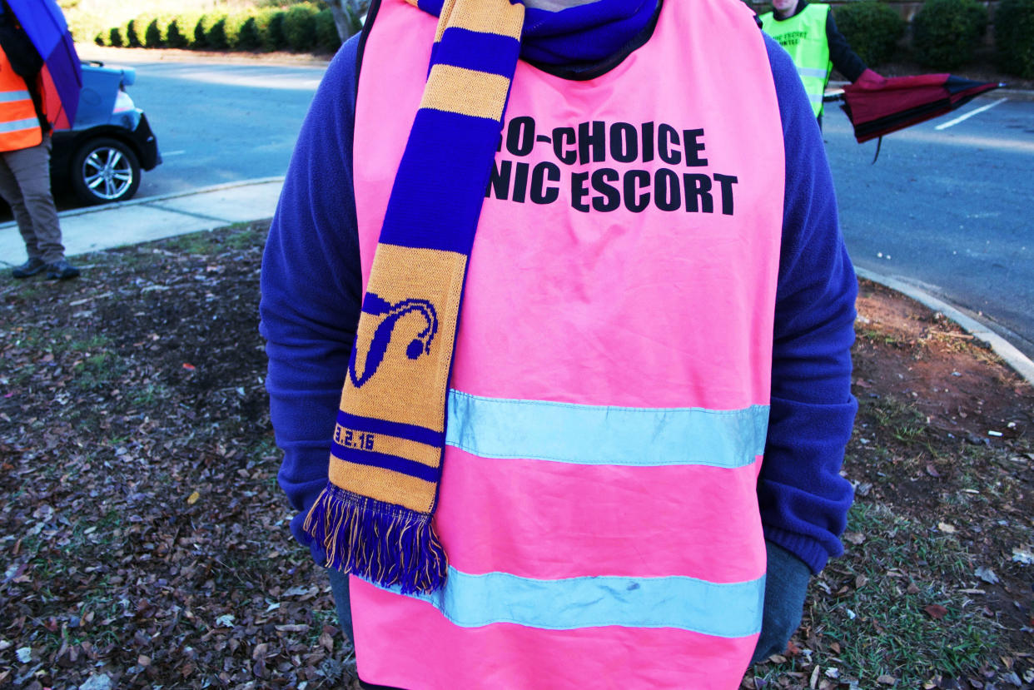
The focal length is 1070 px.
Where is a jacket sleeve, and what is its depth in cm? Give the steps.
Location: (807, 346)
Opposite edges: (766, 37), (812, 570)
Span in the image = √((812 - 766)² + (570 - 37)²) = 535 px
Physical span ≈ 54.7 cm
Depth = focal length × physical span / span in the image = 1070 × 54.7 / 535 = 109.4 cm
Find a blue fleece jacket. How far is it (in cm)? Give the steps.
Location: (334, 305)
Opposite edges: (264, 272), (847, 359)
Span in the image = √((847 - 264)² + (359 - 272)²) = 589 px
Physical span ≈ 60.3 cm
Depth = focal length × physical span / span in the image = 1070 × 60.3 / 589 = 109.5 cm
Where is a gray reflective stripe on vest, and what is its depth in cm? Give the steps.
Location: (599, 603)
Opposite edges: (381, 588), (760, 606)
Span in the image = √((760 - 381)² + (606 - 588)²) = 379 px
Physical span ≈ 37.6 cm
Depth = focal length × physical span / span in the image = 1070 × 37.6 / 379 = 106.2 cm
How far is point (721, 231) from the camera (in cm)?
102.3
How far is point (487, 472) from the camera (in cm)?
103.1
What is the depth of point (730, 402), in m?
1.040
